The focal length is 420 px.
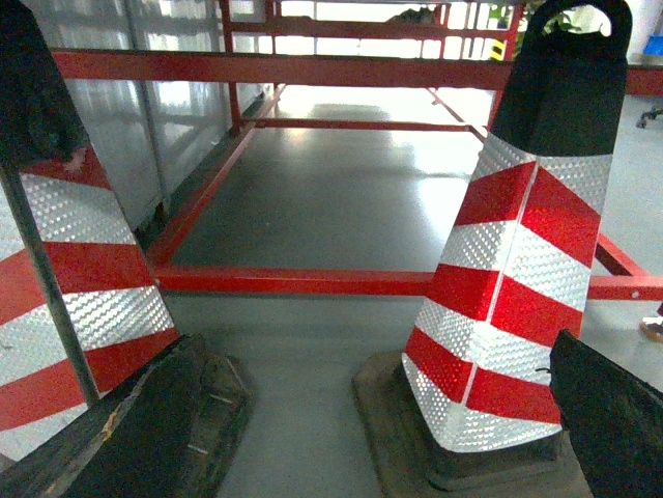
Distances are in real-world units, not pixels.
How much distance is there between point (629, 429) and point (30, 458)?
3.94 inches

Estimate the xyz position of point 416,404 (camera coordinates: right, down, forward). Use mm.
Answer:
(126, 242, 697)

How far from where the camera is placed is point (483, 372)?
54.3cm

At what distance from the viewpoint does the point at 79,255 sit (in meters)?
0.458

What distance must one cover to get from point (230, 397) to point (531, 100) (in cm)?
63.3

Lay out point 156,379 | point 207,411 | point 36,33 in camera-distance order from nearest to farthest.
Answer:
point 156,379 → point 36,33 → point 207,411

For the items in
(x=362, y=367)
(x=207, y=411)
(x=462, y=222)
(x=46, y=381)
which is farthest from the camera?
(x=362, y=367)

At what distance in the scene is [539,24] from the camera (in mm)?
434

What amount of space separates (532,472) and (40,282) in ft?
2.203

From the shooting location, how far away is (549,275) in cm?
49.3

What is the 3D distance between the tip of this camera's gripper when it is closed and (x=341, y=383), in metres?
0.743

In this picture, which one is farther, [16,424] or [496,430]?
[496,430]

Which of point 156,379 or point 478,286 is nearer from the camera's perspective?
point 156,379

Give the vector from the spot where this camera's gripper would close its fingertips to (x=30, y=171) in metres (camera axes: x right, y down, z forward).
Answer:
(-0.306, -0.106, 0.298)

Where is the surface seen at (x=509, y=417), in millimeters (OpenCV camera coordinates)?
(236, 223, 586)

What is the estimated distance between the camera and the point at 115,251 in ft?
1.671

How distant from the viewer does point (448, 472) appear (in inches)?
23.64

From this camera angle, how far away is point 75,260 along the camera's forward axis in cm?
45.3

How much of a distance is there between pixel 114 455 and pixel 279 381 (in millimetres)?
775

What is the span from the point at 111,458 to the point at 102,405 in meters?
0.011

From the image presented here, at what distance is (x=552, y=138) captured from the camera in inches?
16.81

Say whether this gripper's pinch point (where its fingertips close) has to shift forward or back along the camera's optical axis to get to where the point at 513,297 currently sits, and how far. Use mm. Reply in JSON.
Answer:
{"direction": "forward", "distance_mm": 399}

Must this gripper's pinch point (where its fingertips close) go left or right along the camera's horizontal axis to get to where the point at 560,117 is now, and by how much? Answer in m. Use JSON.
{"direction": "right", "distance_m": 0.212}

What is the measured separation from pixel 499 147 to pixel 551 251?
0.134 meters

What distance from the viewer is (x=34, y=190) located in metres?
0.403

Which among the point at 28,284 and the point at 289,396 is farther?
the point at 289,396

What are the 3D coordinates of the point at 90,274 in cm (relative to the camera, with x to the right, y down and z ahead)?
(-28.5, 1.8, 47.4)
